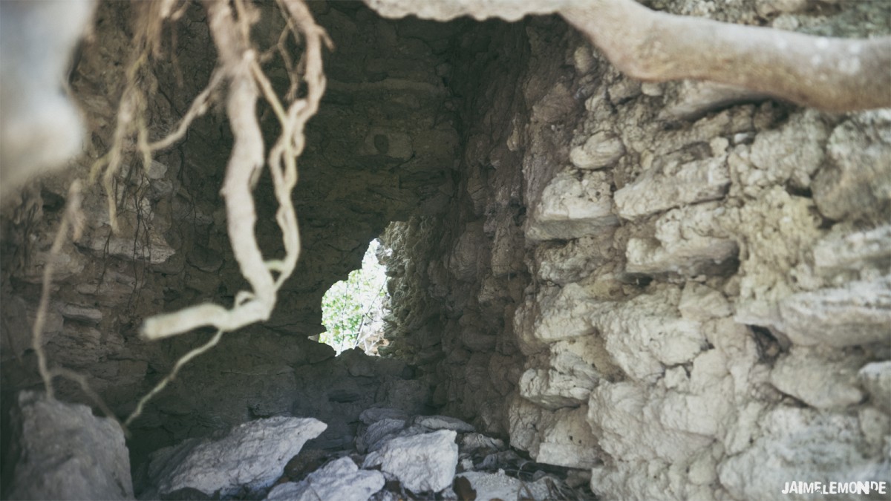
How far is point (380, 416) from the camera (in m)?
4.60
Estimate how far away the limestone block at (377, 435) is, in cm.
392.2
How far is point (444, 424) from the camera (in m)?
3.90
